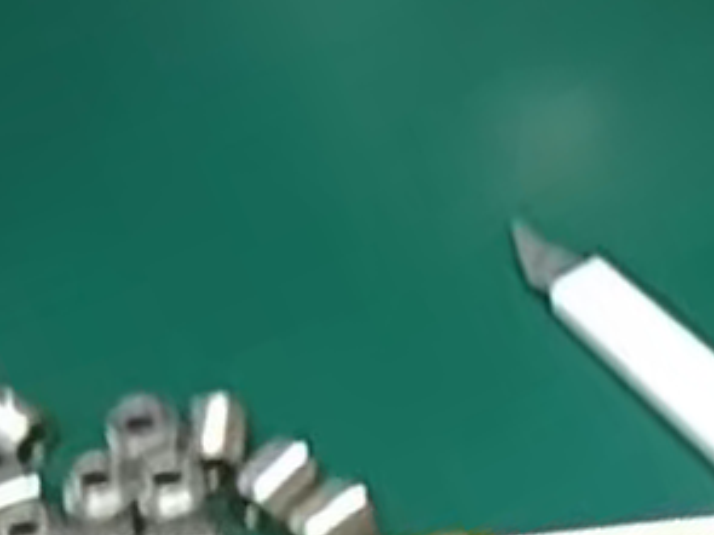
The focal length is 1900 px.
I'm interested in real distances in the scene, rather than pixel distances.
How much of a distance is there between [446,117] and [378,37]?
4.3 cm

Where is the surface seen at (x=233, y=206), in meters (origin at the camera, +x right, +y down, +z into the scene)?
(-0.036, -0.018, 0.552)

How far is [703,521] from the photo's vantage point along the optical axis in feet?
1.353

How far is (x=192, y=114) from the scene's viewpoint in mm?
576

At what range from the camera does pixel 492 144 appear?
544 millimetres

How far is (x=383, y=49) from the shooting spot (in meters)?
0.583

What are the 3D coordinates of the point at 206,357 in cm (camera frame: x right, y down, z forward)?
(-4.0, 2.4, 50.2)

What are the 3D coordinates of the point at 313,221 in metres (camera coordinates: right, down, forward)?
(-0.013, -0.013, 0.544)

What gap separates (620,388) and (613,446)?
0.049 ft

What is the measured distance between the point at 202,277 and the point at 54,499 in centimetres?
13.1

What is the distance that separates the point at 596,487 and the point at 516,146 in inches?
5.12

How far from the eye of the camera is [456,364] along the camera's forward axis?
48.1 centimetres

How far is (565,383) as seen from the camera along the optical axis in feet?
1.532

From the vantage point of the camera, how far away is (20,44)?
0.596 metres

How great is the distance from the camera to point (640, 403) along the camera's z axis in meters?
0.450

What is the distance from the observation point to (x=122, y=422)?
0.422 m

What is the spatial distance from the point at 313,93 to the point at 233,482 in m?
0.191
